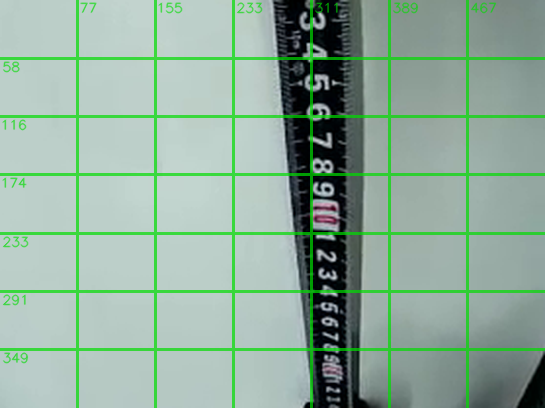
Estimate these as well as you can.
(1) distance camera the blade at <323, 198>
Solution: 15 centimetres
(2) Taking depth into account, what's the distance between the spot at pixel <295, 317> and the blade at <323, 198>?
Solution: 7 centimetres
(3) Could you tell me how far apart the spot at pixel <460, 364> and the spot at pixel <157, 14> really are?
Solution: 23 centimetres
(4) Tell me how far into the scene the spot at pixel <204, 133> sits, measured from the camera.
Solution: 15 centimetres
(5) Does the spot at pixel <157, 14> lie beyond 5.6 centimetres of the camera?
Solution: yes
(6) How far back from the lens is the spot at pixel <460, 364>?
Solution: 21 centimetres
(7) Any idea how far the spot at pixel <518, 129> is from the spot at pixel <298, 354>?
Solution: 15 centimetres
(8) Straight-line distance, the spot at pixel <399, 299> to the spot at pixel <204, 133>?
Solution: 12 centimetres
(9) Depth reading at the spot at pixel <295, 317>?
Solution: 20 centimetres
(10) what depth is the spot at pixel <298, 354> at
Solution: 21 centimetres
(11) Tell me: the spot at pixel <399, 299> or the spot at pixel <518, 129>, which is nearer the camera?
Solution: the spot at pixel <518, 129>
